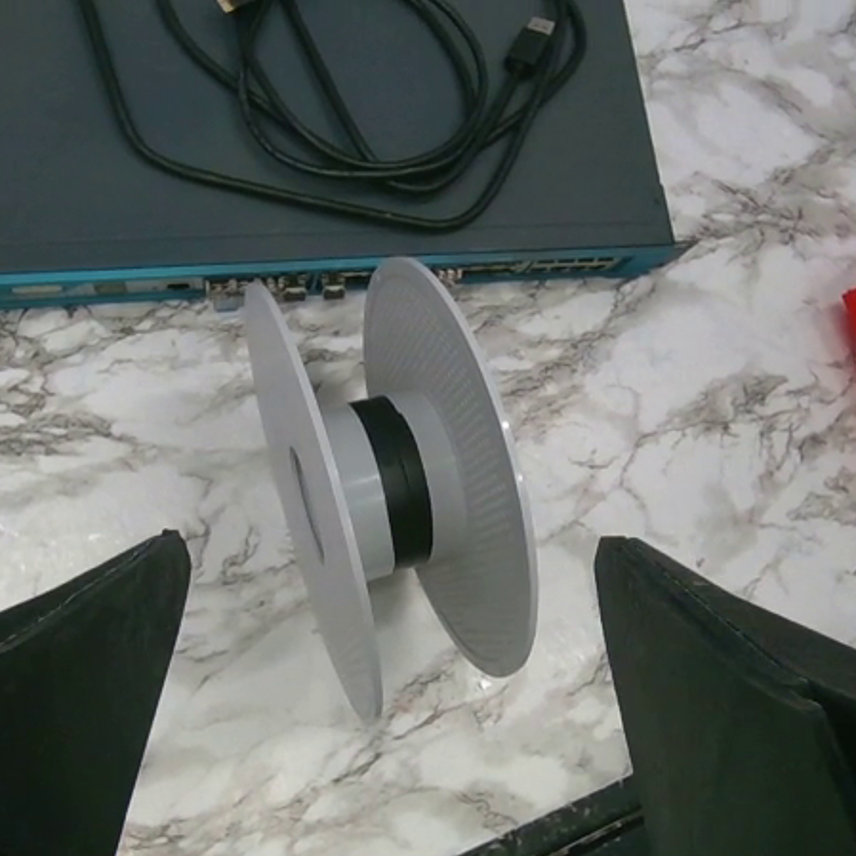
### A horizontal line sweeps up the photo from the bottom edge. Which of the disc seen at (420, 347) or the spool does it touch first?
The spool.

### Rejecting the object shown higher in the frame, which of the spool or the disc would be chosen?
The spool.

